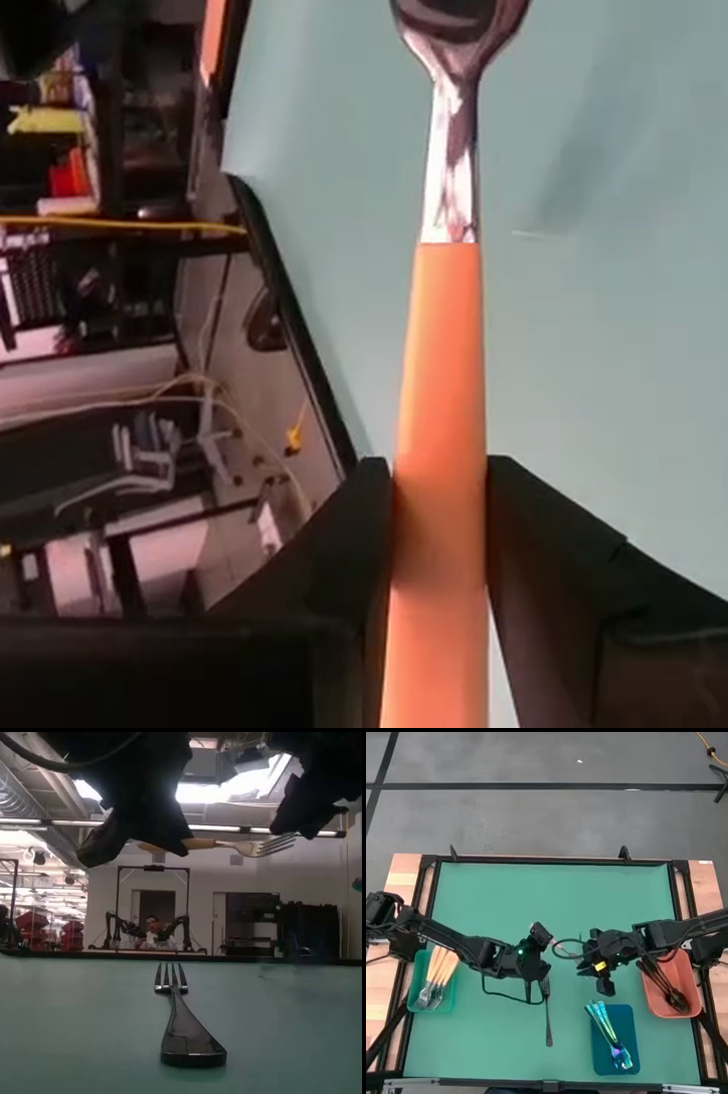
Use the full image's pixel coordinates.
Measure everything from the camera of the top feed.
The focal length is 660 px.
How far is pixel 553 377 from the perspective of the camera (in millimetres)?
297

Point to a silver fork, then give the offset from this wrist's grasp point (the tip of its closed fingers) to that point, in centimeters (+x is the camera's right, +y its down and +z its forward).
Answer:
(444, 306), offset (0.1, -2.9, -0.9)

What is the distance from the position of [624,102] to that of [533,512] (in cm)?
20.9

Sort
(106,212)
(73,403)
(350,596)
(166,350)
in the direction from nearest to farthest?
(350,596)
(106,212)
(73,403)
(166,350)

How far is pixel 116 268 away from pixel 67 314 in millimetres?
295

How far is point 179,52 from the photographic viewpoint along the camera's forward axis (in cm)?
238.7

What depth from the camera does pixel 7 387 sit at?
4.52 metres

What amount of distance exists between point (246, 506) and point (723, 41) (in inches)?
138.12

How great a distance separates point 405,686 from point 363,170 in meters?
0.37

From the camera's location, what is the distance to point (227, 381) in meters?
4.26

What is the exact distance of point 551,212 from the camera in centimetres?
28.2

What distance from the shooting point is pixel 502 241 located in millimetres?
313

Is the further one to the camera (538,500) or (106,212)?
(106,212)

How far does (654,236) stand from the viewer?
0.24 m

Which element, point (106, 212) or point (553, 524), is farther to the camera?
point (106, 212)

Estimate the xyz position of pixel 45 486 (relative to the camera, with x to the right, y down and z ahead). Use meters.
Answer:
(-1.879, 0.723, 3.862)

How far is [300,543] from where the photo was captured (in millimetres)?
74

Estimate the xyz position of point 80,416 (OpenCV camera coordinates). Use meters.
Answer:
(-1.825, 0.332, 4.215)
